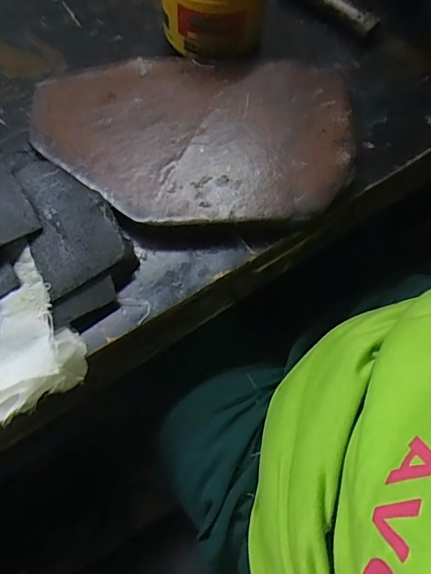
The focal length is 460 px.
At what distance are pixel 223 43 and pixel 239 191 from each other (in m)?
0.14

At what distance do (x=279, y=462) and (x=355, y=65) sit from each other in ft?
1.21

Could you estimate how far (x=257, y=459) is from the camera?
35.7 cm

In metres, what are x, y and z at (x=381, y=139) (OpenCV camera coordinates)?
(0.146, -0.130, 0.403)

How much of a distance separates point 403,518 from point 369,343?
0.528 ft

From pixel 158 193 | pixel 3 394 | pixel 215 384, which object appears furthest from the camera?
pixel 215 384

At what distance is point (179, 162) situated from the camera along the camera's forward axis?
0.37 m

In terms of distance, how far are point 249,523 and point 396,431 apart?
18.0 centimetres

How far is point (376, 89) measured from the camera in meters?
0.42

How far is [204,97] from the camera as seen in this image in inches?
15.71

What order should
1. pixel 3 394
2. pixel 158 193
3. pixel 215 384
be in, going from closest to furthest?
pixel 3 394, pixel 158 193, pixel 215 384

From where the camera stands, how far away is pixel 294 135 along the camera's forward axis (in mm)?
381

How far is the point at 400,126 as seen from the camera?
0.41 m

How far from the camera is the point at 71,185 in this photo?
1.142 ft

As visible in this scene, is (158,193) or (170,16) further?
(170,16)

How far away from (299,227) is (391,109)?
154mm

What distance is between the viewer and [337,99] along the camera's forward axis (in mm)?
399

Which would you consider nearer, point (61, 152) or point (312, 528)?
point (312, 528)

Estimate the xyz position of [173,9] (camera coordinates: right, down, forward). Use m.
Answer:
(-0.037, -0.249, 0.411)

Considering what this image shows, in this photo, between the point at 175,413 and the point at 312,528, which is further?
the point at 175,413

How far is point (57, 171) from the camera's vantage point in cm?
35.7

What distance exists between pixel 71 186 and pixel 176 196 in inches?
3.13

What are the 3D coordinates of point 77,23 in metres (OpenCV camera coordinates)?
(-0.141, -0.269, 0.468)
